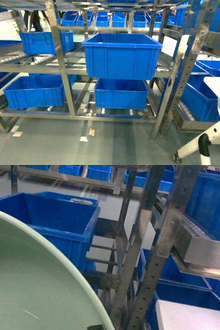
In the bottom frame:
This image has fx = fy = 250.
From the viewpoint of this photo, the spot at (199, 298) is 131 cm away.
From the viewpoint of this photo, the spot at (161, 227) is 79 cm away.
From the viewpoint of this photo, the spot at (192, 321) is 67 cm away.
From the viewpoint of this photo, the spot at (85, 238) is 66 cm away.
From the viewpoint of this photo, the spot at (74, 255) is 68 cm away.
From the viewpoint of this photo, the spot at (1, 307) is 11 cm away.
